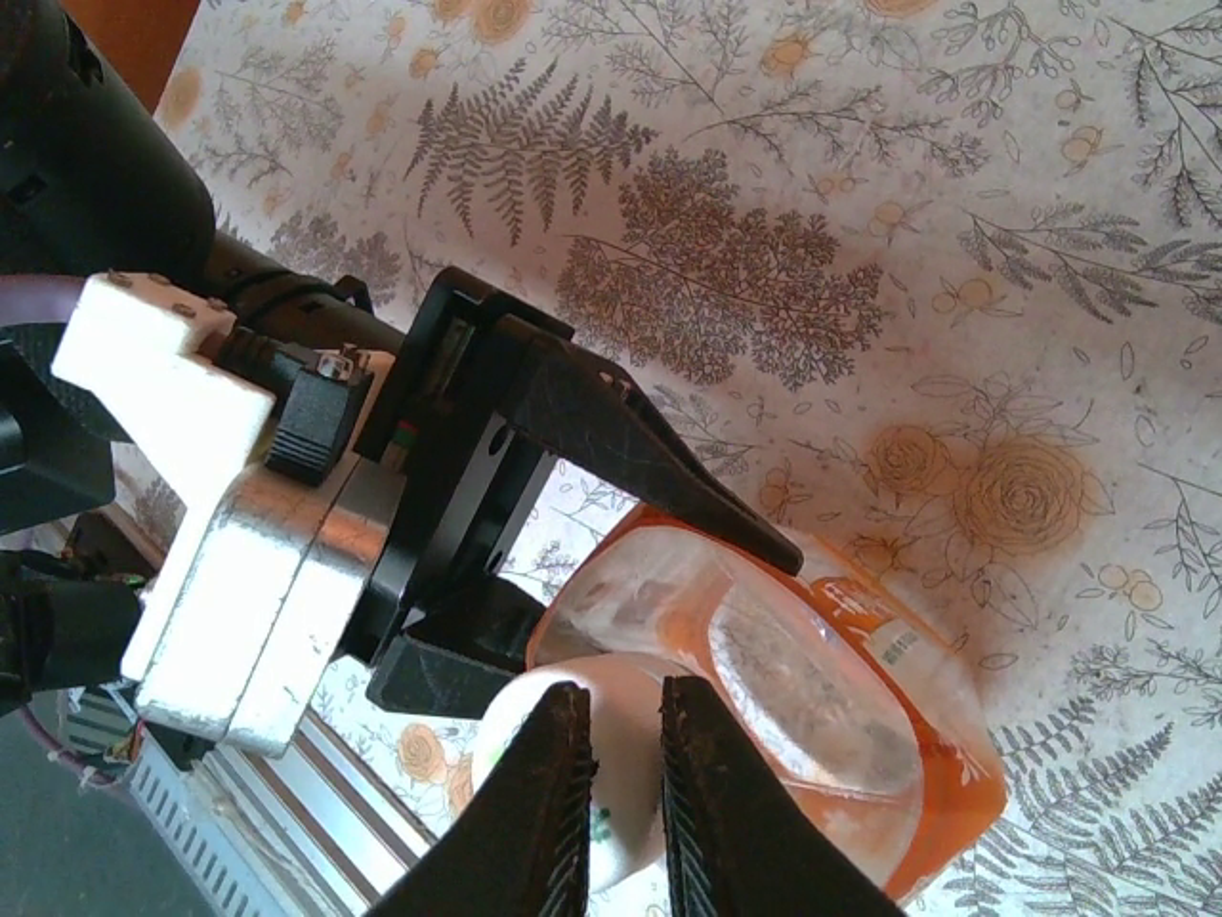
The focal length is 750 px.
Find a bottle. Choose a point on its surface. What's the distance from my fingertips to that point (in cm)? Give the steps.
Where the fingertips would meet: at (629, 714), depth ≈ 9.6 cm
Bottle: at (850, 696), depth ≈ 14.3 cm
Ahead = object depth − fingertip depth = 14.3 − 9.6 = 4.7 cm
Right of the fingertips ≈ 4.4 cm
Down from the fingertips ≈ 1.2 cm
Total distance = √(ahead² + right² + down²) = √(4.7² + 4.4² + 1.2²) = 6.5 cm
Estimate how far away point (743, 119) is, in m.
0.330
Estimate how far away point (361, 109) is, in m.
0.448
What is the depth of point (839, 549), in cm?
28.6
